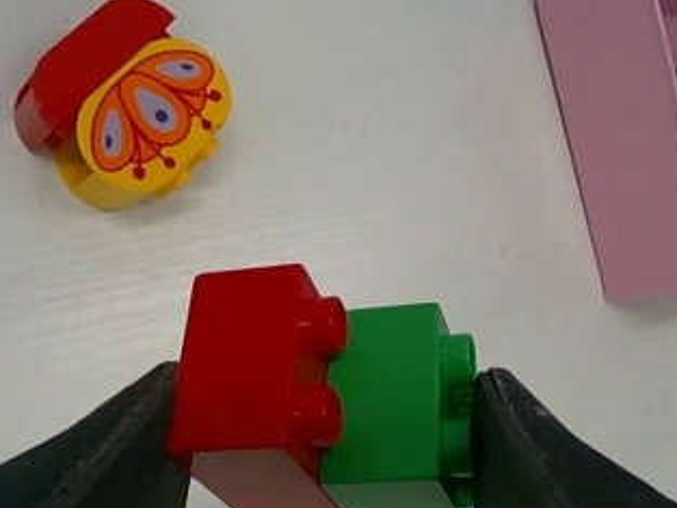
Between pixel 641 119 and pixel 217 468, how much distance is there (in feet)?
1.092

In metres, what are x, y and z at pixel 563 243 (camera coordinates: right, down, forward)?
(0.115, -0.005, 0.429)

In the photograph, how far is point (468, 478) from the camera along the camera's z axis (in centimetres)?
13.4

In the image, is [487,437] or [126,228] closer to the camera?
[487,437]

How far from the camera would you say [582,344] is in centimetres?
42.4

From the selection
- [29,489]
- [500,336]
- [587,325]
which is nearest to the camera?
[29,489]

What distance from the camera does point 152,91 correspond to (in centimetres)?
29.3

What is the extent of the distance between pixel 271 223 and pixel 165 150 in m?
0.065

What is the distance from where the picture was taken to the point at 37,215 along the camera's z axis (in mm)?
296

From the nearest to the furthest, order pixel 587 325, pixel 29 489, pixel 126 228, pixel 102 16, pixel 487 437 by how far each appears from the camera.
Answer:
pixel 29 489 → pixel 487 437 → pixel 102 16 → pixel 126 228 → pixel 587 325

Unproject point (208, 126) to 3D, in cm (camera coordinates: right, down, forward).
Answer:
(-4.6, -4.5, 30.2)

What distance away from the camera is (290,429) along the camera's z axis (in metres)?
0.120

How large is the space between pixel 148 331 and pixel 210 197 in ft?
0.192

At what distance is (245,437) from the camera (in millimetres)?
119

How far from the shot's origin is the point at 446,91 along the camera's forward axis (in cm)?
40.5

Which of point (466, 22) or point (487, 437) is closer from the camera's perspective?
point (487, 437)

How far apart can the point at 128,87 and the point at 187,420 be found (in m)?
0.190

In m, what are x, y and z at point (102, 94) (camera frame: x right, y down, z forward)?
(-0.078, -0.053, 0.283)

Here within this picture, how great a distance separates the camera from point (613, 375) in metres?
0.433

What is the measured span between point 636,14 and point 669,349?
0.182m

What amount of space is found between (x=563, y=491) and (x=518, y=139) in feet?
1.156

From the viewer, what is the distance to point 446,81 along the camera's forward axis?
0.406 meters
